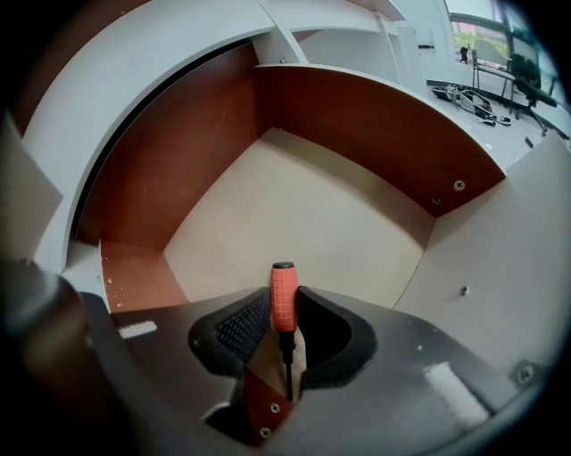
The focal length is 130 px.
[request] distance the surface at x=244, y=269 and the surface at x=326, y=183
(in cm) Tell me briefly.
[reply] Best guess: 13.6 cm.
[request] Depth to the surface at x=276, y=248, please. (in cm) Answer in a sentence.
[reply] I'd say 14.1 cm.
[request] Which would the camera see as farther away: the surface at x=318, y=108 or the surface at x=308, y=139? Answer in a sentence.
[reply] The surface at x=308, y=139 is deeper.
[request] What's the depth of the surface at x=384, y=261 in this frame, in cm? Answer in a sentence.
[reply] It's 11.6 cm away.
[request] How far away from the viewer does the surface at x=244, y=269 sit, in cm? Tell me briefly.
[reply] Depth: 14.0 cm.
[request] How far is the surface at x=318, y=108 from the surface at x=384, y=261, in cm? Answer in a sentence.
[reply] They're about 17.7 cm apart.
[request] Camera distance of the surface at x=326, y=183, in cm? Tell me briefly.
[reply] Around 15.1 cm.
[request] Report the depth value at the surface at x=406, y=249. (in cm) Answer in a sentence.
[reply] It's about 11.4 cm away.
